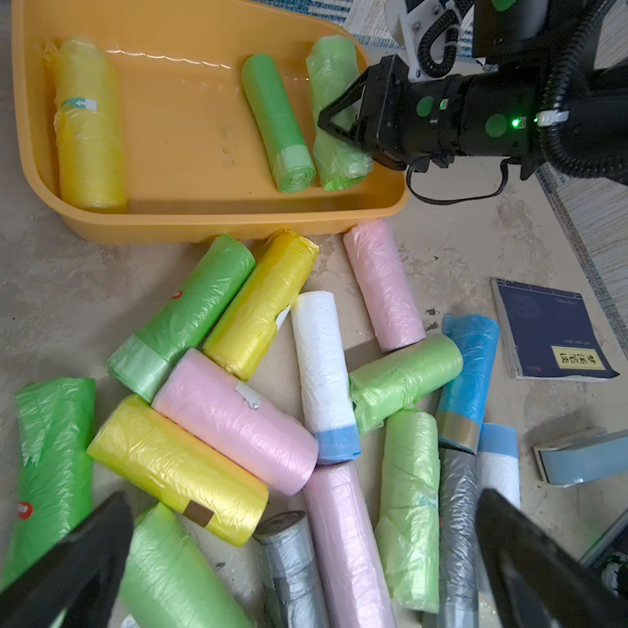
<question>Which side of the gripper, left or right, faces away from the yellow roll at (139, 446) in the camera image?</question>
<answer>right</answer>
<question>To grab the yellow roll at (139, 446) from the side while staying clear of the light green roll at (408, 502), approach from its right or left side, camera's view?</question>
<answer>left</answer>
